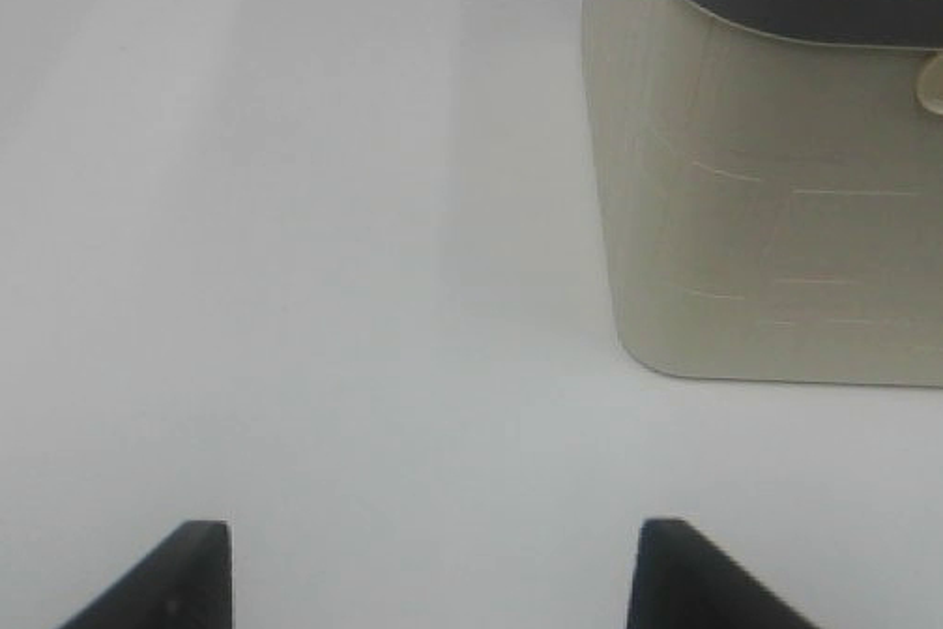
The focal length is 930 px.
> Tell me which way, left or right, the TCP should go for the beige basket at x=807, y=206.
right
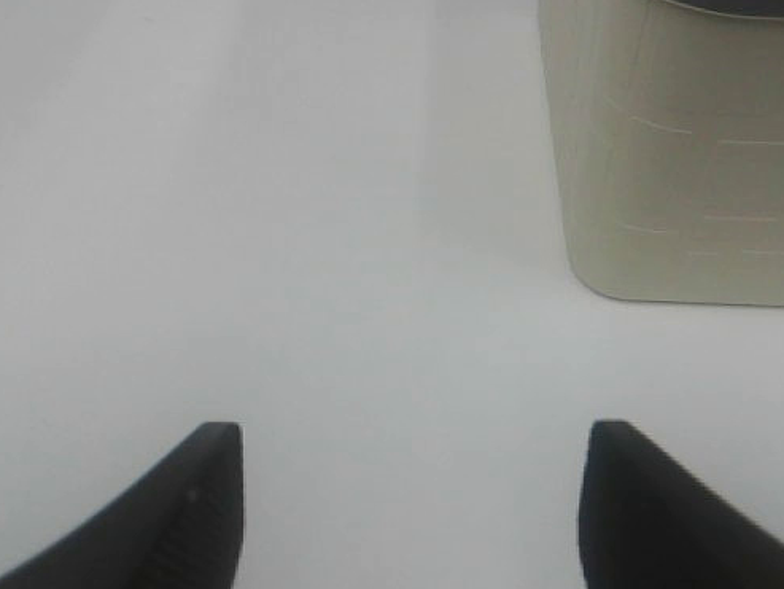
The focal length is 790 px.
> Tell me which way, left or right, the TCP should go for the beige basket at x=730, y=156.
right
